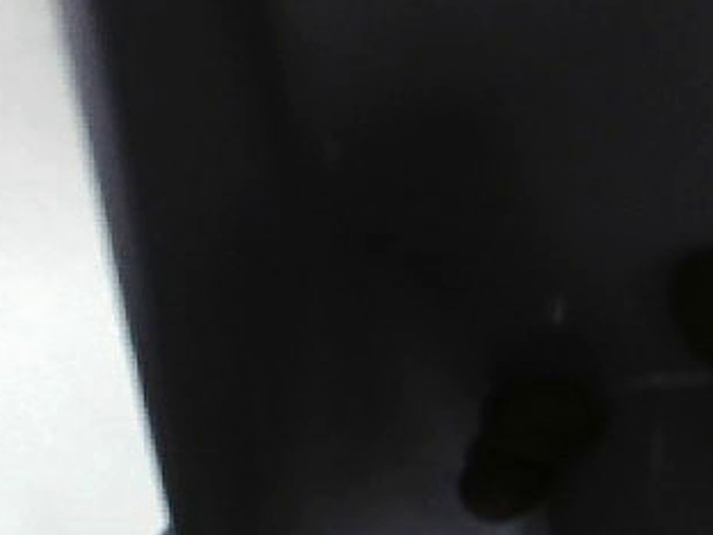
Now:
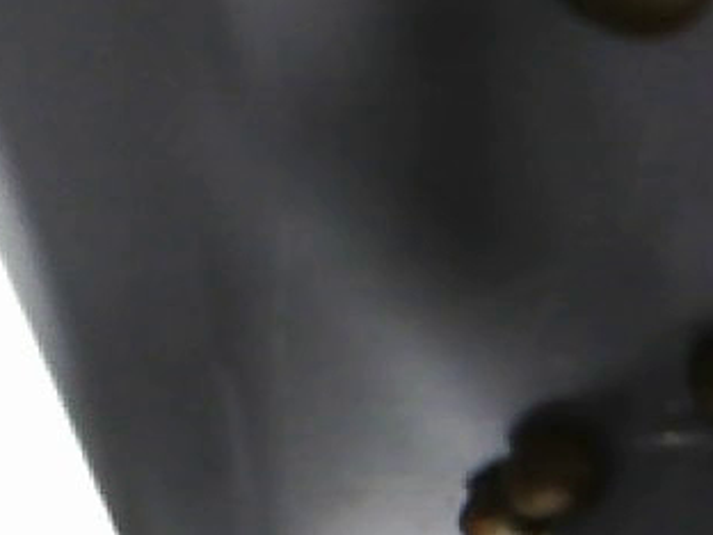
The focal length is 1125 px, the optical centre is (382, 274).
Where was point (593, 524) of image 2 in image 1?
on the gripper
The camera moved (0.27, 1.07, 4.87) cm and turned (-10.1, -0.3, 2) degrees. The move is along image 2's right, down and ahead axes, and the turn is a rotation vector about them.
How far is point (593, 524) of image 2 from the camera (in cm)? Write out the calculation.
Match in image 1: it moves with the camera, so can't triangulate
Depth ≈ 10.2 cm
